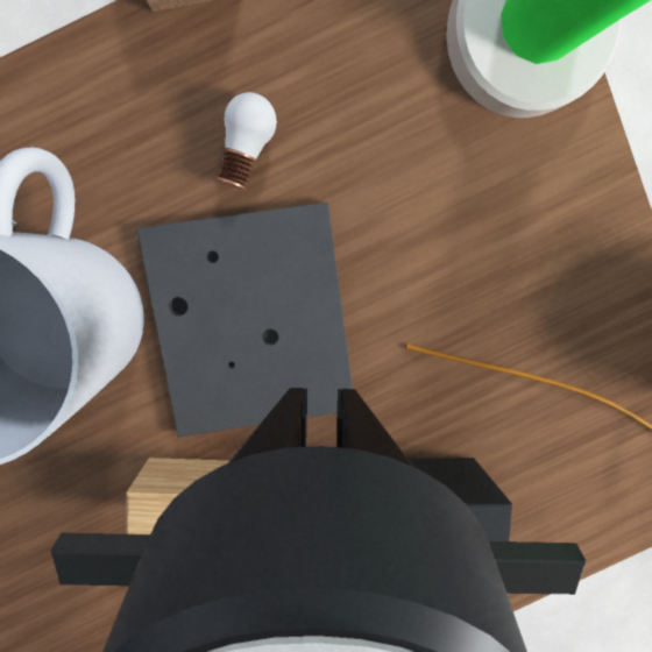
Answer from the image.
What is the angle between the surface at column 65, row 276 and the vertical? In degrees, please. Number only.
1
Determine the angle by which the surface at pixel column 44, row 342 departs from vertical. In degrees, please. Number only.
90
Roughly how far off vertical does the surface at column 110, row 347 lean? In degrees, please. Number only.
2
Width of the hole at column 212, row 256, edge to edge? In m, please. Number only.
0.007
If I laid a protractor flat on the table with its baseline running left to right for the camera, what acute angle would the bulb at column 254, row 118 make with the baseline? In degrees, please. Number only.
71
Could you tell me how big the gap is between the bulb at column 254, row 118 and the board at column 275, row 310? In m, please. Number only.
0.013
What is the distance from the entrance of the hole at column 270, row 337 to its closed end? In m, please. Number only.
0.005
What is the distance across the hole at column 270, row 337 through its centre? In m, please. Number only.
0.010
